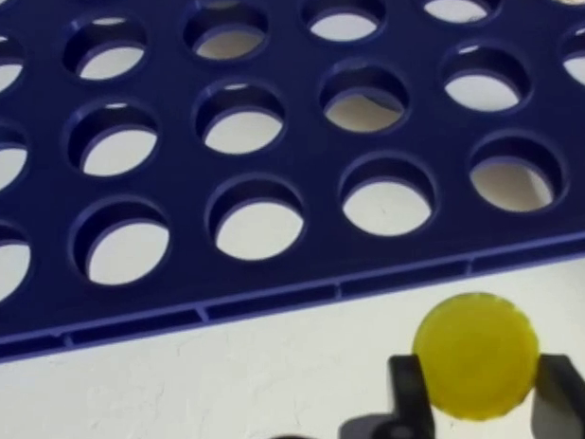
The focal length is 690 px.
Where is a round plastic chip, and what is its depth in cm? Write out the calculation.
Position in the image: (477, 341)
Edges: (458, 296), (500, 416)
Apparent size = sqrt((500 - 458)**2 + (416 - 296)**2) = 127 px
Physical size ~ 3.0 cm
Depth = focal length * physical size / apparent size = 690 * 3.0 / 127 = 16.3 cm
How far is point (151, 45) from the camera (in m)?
0.199
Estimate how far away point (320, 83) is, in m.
0.194
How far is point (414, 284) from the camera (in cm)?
18.4
